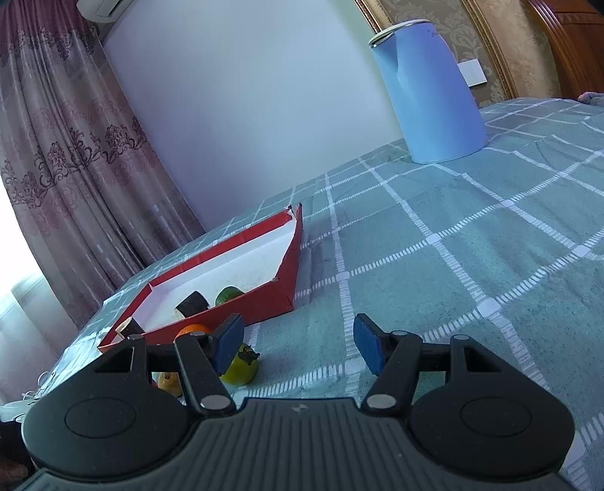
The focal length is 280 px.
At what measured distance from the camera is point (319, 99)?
1009 millimetres

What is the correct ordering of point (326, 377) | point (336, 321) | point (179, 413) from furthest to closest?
point (336, 321)
point (326, 377)
point (179, 413)

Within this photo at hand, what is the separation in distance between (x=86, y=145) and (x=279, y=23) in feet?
3.24

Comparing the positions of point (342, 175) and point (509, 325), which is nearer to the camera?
point (509, 325)

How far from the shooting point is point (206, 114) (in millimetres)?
1167

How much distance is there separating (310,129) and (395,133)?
34.5 cm

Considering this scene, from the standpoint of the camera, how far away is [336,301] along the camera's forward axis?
231 mm

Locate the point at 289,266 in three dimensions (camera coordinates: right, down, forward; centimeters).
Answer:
(-0.9, 1.4, 28.2)

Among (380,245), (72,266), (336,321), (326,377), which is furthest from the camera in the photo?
(72,266)

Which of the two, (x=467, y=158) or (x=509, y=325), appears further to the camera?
(x=467, y=158)

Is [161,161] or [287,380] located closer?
[287,380]

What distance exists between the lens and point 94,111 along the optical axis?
104.7 cm

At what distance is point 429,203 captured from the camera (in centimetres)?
29.7

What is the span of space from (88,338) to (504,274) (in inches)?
29.67

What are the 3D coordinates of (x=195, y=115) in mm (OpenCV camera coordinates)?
(-494, -655, 1182)

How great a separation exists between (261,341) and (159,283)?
338mm

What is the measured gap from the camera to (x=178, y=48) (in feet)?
3.32

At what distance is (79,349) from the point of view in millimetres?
474

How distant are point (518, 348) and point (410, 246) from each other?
0.495 feet

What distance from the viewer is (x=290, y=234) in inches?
16.16

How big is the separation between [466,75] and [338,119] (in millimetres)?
538

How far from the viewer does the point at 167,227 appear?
1365mm

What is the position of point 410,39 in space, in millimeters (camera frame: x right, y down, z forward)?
(165, -314, 306)
